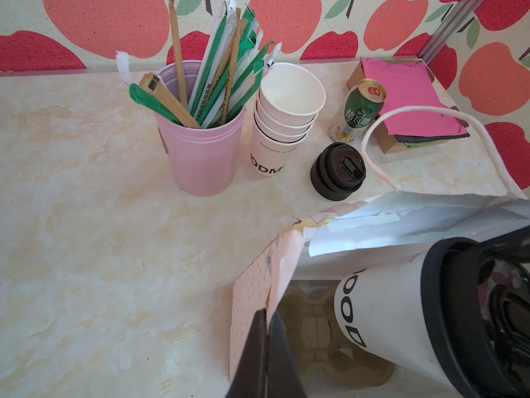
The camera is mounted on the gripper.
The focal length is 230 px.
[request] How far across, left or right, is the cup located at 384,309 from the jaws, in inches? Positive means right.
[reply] 3.3
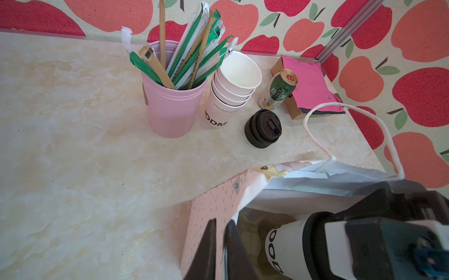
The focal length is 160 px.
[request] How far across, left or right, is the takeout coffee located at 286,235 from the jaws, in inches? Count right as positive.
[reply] 3.7
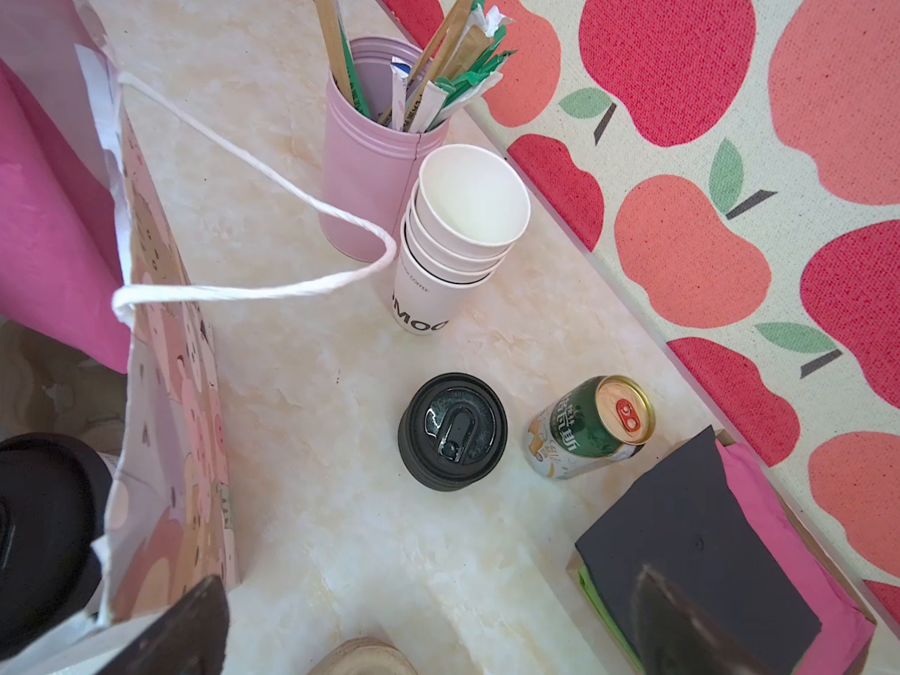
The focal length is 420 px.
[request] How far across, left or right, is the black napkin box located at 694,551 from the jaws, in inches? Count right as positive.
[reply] 9.3
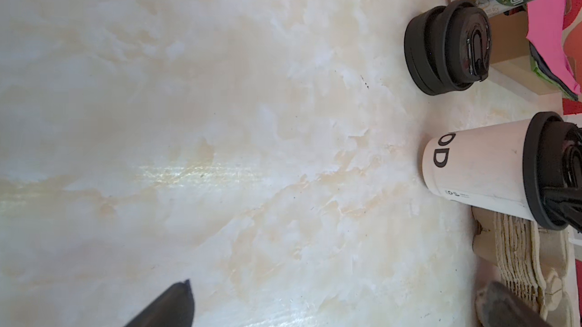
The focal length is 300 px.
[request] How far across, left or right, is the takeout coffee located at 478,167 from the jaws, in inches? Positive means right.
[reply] 5.0
